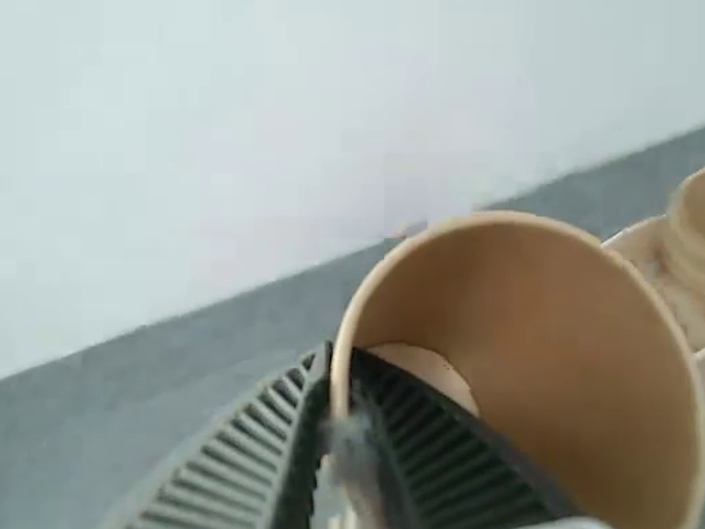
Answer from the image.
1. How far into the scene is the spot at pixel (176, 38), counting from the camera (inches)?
~16.7 in
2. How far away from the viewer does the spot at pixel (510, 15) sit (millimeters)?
~485 mm
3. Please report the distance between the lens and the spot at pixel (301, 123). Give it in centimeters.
~48.8 cm
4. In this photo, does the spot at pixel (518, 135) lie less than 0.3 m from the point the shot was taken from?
No
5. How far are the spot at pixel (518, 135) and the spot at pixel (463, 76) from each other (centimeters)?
~8.9 cm
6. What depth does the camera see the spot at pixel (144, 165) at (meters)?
~0.473 m
